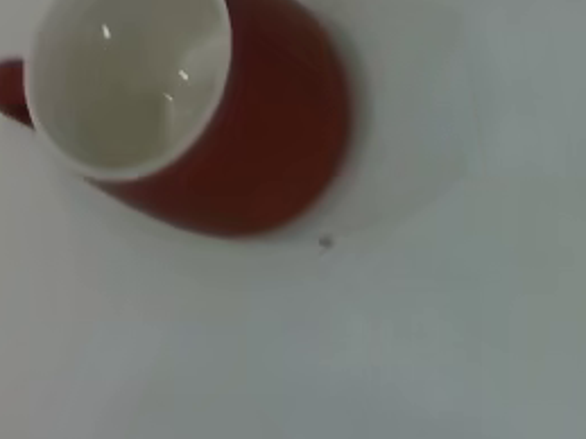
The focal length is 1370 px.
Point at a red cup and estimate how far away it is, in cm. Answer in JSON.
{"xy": [179, 82], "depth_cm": 53.0}
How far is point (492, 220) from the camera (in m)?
0.49
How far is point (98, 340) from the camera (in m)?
0.55
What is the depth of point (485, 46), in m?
0.51
